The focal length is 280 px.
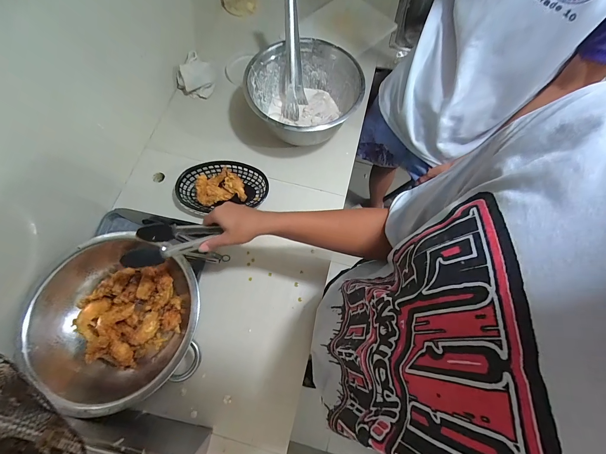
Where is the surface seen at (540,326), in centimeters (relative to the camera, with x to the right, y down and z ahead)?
(13.0, 5.4, 15.2)

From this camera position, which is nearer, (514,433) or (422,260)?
(514,433)

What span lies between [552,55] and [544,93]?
0.112m

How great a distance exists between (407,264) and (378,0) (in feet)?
3.389

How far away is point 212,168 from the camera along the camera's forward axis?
731 mm

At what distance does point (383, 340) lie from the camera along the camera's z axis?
0.290 meters

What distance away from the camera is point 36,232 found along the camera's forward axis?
684mm

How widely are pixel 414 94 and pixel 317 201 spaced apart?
38.1cm

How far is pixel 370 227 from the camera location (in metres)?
0.449

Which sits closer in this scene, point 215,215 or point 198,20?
point 215,215

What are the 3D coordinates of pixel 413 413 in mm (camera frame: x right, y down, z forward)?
(86, 147, 218)

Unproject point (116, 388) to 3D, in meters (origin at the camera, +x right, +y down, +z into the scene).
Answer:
(-0.375, 0.326, 0.558)

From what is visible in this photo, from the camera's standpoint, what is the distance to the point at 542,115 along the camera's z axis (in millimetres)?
219

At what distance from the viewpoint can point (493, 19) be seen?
0.503m

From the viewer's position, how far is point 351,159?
0.783 m

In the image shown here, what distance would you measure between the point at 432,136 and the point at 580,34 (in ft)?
1.012

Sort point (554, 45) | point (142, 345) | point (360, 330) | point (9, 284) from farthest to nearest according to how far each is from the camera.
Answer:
1. point (9, 284)
2. point (142, 345)
3. point (554, 45)
4. point (360, 330)

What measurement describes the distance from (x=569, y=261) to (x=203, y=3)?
3.650 feet

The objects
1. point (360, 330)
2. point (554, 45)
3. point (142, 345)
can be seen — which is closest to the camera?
point (360, 330)

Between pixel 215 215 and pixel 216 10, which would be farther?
pixel 216 10

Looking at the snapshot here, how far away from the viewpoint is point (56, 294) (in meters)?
0.609

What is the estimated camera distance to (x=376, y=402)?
28.5 cm

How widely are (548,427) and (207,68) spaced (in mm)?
916
